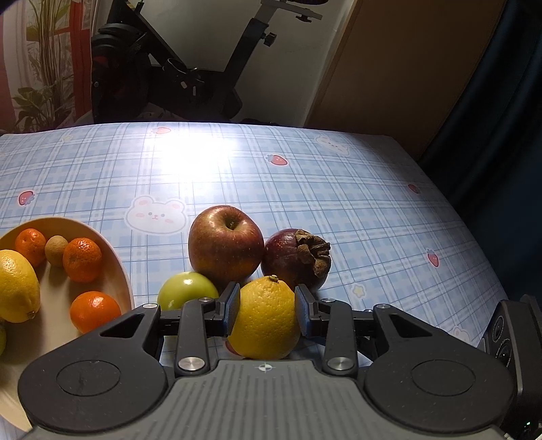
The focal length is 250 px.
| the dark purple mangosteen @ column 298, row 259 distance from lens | 192 mm |
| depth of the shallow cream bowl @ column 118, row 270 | 174 mm |
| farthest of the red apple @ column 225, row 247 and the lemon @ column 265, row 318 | the red apple |
